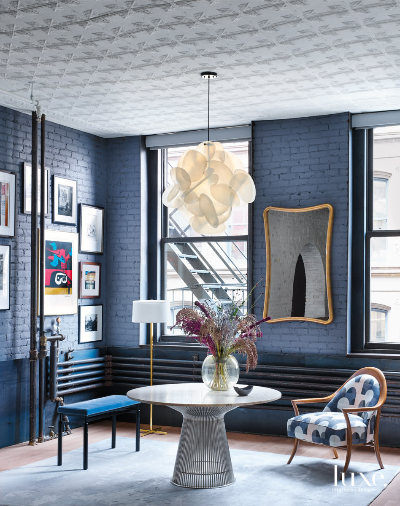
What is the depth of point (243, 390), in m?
4.81
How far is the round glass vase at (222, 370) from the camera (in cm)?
505.9
